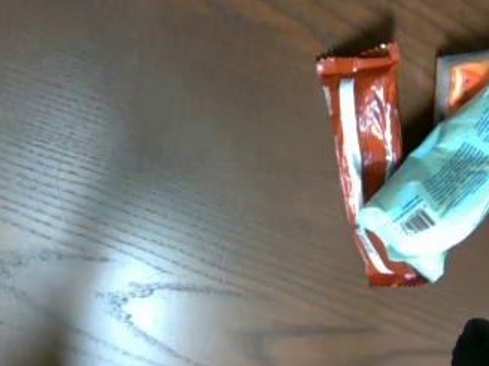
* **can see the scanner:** No
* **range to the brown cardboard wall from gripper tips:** No brown cardboard wall in view
